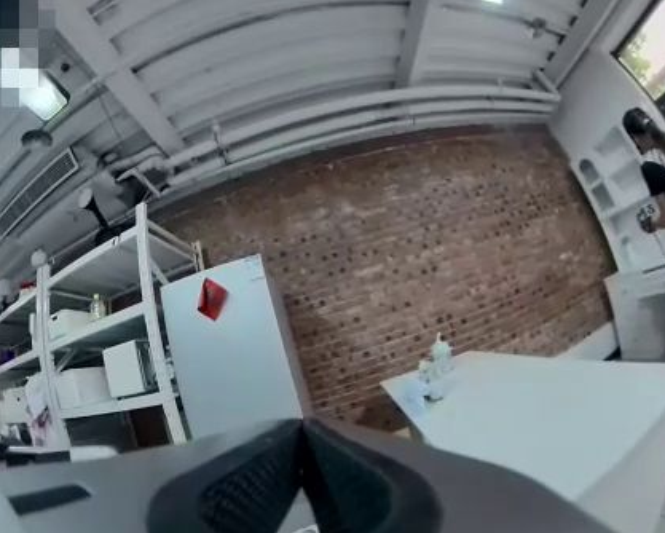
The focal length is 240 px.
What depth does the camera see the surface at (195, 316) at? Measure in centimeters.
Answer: Approx. 94.8 centimeters
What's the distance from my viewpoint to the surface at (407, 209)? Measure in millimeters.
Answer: Approx. 1820 millimeters
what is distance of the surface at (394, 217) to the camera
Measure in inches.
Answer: Approx. 70.7 inches
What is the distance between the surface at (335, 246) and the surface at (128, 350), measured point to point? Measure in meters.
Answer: Approx. 1.417 meters
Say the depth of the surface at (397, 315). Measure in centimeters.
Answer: Approx. 159.1 centimeters
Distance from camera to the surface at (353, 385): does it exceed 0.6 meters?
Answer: Yes
